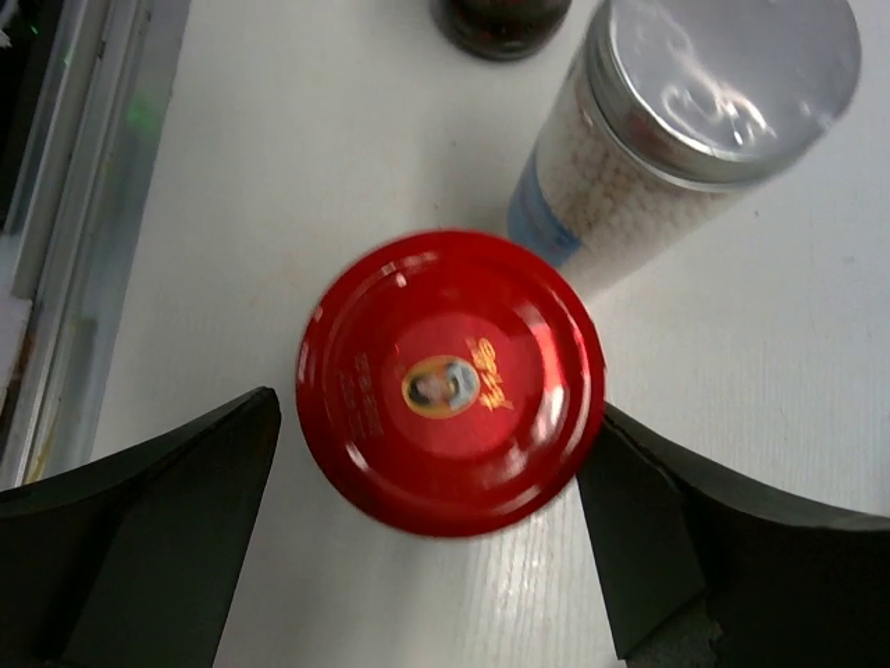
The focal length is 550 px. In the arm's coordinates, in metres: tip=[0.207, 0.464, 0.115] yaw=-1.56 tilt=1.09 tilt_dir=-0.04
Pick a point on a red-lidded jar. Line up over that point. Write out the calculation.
Red-lidded jar: pixel (449, 382)
Going straight down, the gripper lands at: (422, 402)
Gap right in the image ~ 0.003 m
Gap up in the image ~ 0.001 m
Image right, in the arm's axes = (cos(yaw), sin(yaw)) = (cos(-1.56), sin(-1.56)) = (0.011, -1.000)
Image up, in the arm's axes = (-sin(yaw), cos(yaw)) = (1.000, 0.011)
Move = gap right * image right + gap up * image up = 0.003 * (0.011, -1.000) + 0.001 * (1.000, 0.011) = (0.001, -0.003) m
Goal = tip + move = (0.207, 0.464) + (0.001, -0.003) = (0.208, 0.461) m
Distance to move = sqrt(0.001**2 + (-0.003)**2) = 0.003 m
Lined up before moving (within 0.02 m)? 0.003 < 0.02, so yes
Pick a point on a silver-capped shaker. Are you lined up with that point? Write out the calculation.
Silver-capped shaker: pixel (696, 125)
Going straight down, the gripper lands at: (422, 402)
Gap right in the image ~ 0.052 m
Gap up in the image ~ 0.052 m
Image right, in the arm's axes = (cos(yaw), sin(yaw)) = (cos(-1.56), sin(-1.56)) = (0.011, -1.000)
Image up, in the arm's axes = (-sin(yaw), cos(yaw)) = (1.000, 0.011)
Move = gap right * image right + gap up * image up = 0.052 * (0.011, -1.000) + 0.052 * (1.000, 0.011) = (0.053, -0.051) m
Goal = tip + move = (0.207, 0.464) + (0.053, -0.051) = (0.260, 0.413) m
Distance to move = sqrt(0.053**2 + (-0.051)**2) = 0.074 m
Lined up (within 0.02 m)? 0.074 >= 0.02, so no
